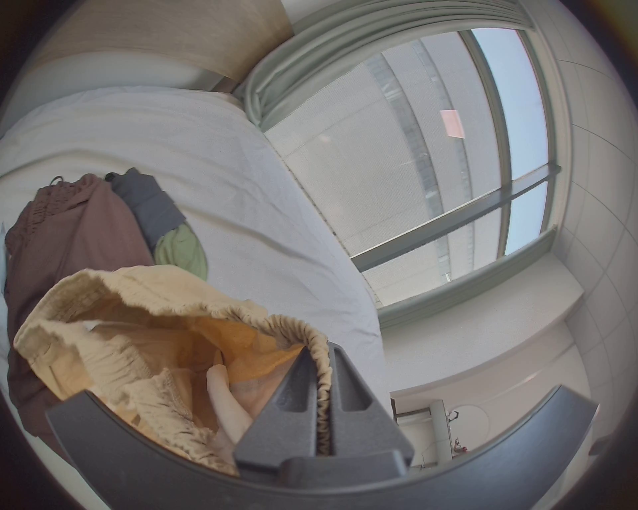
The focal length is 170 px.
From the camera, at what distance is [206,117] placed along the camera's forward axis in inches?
17.47

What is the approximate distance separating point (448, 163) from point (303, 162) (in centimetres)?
109.3

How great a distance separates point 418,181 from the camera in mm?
1134

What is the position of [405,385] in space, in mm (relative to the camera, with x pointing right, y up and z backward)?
(944, -1414, -1462)

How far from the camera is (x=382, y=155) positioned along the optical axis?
105.1 centimetres

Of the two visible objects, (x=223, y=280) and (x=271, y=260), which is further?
(x=271, y=260)

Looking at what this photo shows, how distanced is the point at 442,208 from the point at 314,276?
50.37 inches

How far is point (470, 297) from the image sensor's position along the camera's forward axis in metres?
1.59

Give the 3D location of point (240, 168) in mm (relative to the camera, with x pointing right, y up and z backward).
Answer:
(-276, 306, -535)

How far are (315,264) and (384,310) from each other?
1439mm

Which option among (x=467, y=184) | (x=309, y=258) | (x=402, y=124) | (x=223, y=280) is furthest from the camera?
(x=467, y=184)

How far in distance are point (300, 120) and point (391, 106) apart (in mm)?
611

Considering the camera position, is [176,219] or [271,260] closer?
[176,219]

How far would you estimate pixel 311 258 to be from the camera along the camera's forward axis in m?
0.75

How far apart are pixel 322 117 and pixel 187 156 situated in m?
0.95

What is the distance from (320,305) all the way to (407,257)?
1145 mm

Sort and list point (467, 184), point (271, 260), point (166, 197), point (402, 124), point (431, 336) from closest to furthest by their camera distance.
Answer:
point (166, 197) < point (271, 260) < point (402, 124) < point (467, 184) < point (431, 336)

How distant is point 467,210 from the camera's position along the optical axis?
117.5cm

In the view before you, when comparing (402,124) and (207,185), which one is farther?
(402,124)

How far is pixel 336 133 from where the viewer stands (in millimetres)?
993

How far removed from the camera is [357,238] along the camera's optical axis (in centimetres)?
146.7

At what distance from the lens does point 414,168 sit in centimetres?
107.9

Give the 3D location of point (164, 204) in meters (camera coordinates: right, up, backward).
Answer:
(-0.261, 0.085, -0.224)
